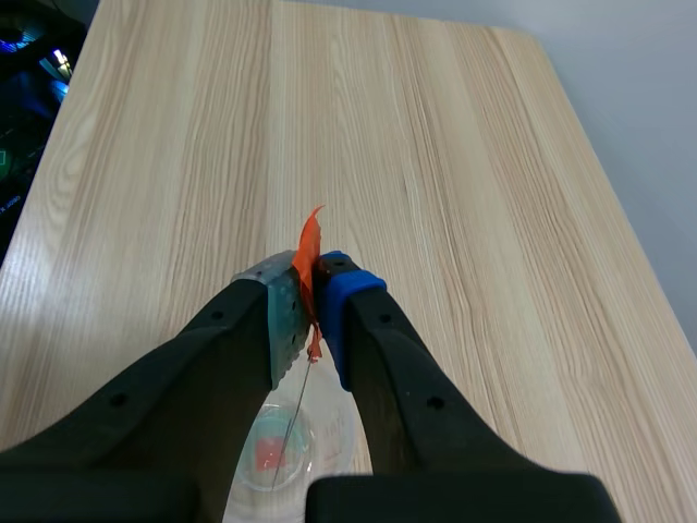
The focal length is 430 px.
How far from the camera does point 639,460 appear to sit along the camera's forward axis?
13.67 inches

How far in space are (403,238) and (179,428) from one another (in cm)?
36.1

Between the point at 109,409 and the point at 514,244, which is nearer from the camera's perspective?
the point at 109,409

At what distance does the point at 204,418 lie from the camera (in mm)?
76

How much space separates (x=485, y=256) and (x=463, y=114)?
20.3cm

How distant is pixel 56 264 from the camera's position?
1.125 ft

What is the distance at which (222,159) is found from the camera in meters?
0.427

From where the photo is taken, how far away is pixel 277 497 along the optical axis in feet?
0.945

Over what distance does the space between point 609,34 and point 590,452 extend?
1.843 feet

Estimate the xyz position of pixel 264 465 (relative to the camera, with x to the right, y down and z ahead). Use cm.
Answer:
(-6.4, 14.5, 29.6)

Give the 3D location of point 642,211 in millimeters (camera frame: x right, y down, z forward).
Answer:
(517, -84, 758)

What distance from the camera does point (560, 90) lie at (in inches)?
23.23

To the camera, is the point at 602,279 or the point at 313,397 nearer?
the point at 313,397

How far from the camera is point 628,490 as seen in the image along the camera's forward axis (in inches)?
13.13

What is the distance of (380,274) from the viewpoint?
39.3 centimetres

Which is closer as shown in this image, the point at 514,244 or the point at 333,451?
the point at 333,451

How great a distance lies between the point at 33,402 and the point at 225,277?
159mm

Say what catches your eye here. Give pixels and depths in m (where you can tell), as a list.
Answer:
- beaker (273, 459)
- orange tag (310, 263): 0.121 m
